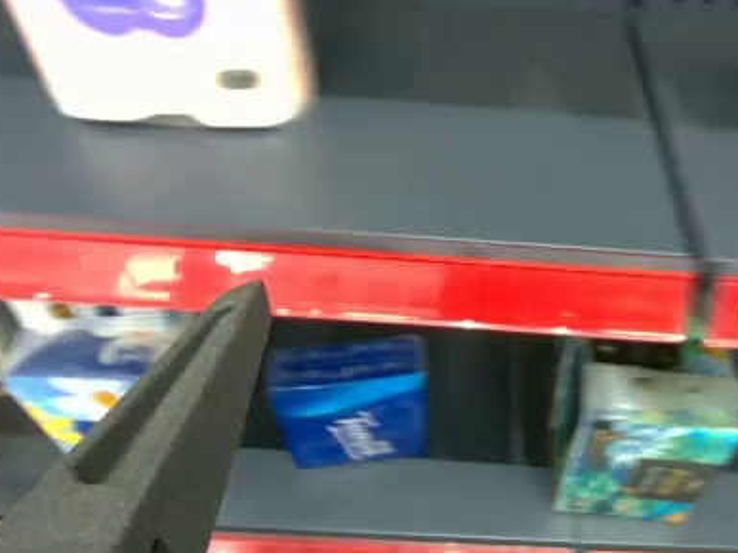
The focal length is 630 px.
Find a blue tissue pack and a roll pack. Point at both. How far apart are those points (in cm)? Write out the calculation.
Blue tissue pack: at (349, 405), depth ≈ 62.3 cm
Roll pack: at (164, 46), depth ≈ 35.6 cm
Gap in the image plane ≈ 24.7 cm
Depth gap = 62.3 - 35.6 = 26.7 cm
Total distance = √(gap in the image plane² + depth gap²) = √(24.7² + 26.7²) = 36.4 cm
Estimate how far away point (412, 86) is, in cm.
44.0
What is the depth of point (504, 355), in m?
0.809
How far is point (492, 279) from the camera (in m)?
0.341
